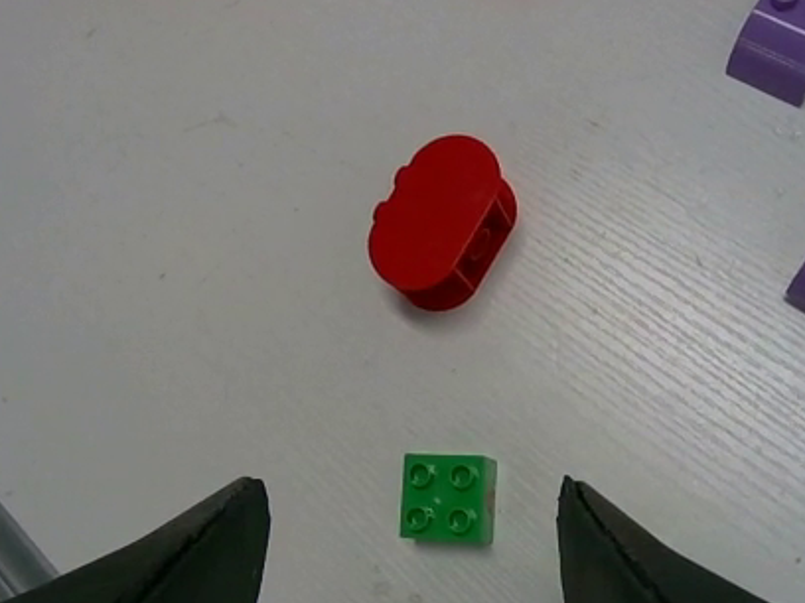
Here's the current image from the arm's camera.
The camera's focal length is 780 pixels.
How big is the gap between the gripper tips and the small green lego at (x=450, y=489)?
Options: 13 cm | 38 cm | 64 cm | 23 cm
13 cm
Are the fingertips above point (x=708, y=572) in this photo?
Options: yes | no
yes
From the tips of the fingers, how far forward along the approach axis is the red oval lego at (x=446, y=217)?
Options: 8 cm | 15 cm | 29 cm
15 cm
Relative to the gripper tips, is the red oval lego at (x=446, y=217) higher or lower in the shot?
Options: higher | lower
higher
